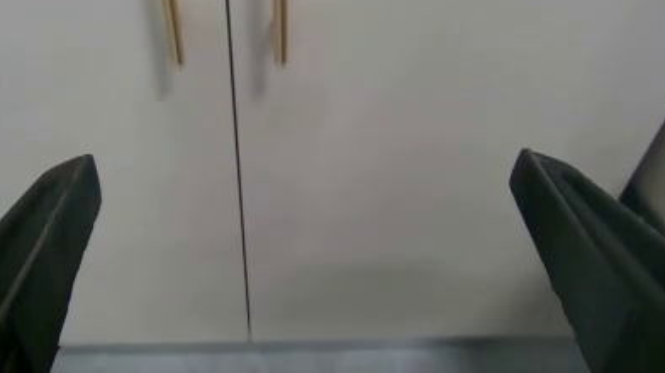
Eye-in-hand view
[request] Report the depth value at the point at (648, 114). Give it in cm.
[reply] About 56.5 cm
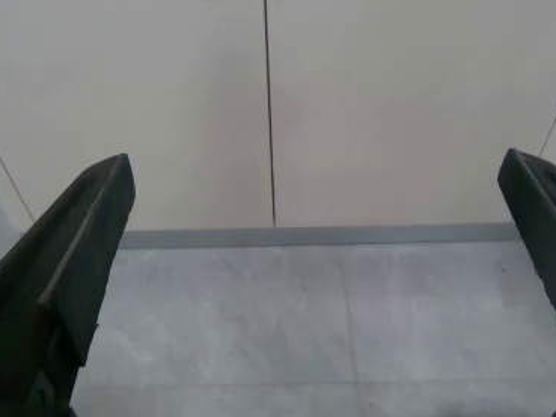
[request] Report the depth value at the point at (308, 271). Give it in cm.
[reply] About 94.7 cm
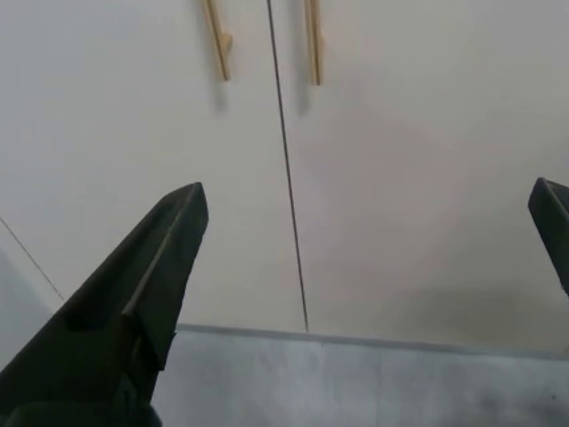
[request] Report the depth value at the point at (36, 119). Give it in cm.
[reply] About 49.3 cm
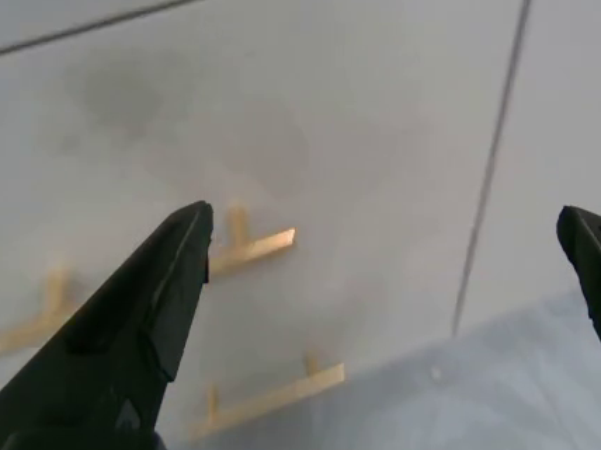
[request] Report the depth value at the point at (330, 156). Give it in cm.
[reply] About 26.1 cm
